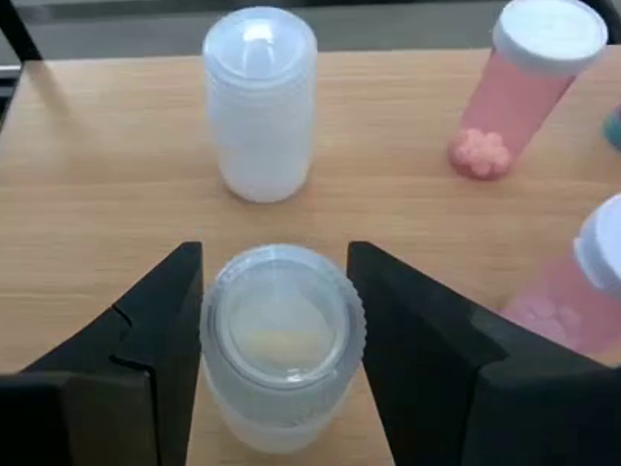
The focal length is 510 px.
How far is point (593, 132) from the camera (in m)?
0.19
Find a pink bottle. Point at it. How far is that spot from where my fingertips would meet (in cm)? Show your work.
Where the fingertips would meet: pixel (290, 273), depth ~ 10.9 cm
Pink bottle: pixel (550, 31), depth ~ 13.3 cm
Forward = object depth - fingertip depth = 13.3 - 10.9 = 2.4 cm
Right of the fingertips ~ 7.2 cm
Down from the fingertips ~ -6.0 cm
Straight-line distance = sqrt(forward**2 + right**2 + down**2) = sqrt(2.4**2 + 7.2**2 + (-6.0)**2) = 9.7 cm
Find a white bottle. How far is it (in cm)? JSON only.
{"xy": [259, 47], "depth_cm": 13.7}
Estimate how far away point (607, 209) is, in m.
0.10
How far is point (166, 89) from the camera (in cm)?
21.4
